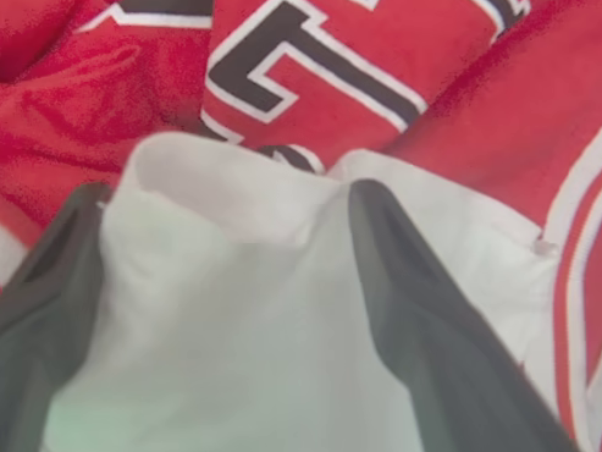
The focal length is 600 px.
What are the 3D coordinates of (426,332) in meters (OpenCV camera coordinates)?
(0.015, 0.013, 0.078)

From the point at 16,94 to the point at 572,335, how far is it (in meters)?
0.149

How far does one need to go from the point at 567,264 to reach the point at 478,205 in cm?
3.5

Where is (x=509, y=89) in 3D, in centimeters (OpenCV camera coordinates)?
(5.6, -3.7, 16.2)

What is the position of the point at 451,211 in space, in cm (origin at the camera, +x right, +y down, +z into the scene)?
(3.5, -0.4, 14.5)

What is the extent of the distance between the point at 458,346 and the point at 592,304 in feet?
0.377

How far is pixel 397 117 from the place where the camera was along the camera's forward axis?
13.3 cm

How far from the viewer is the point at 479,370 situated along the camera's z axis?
7.3 centimetres

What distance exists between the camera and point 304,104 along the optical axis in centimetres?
13.1

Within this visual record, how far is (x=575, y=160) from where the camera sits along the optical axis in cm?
16.7

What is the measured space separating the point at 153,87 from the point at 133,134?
0.040ft

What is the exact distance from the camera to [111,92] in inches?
4.74

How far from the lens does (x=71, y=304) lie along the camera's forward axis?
0.259 feet

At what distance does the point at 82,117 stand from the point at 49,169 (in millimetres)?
13

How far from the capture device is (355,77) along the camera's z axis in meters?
0.130

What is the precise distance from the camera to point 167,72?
0.130 meters

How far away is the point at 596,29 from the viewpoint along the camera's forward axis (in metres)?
0.169

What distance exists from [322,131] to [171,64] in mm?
37
